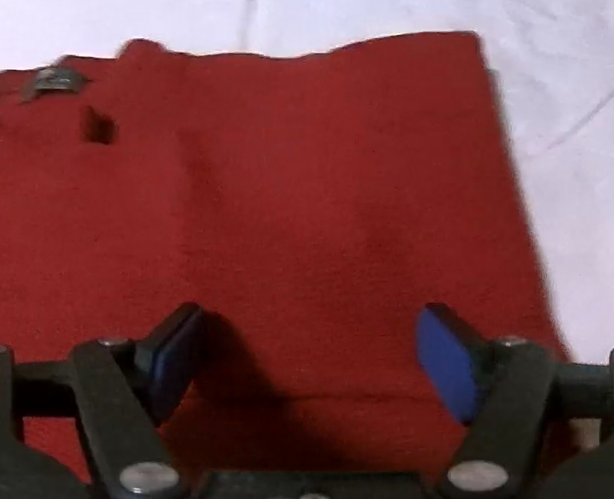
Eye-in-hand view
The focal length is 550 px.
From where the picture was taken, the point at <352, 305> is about 16 cm away.
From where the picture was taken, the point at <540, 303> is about 16 cm away.
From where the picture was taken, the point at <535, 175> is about 21 cm away.
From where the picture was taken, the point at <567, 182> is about 21 cm away.
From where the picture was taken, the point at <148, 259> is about 18 cm away.
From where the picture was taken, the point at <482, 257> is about 17 cm away.
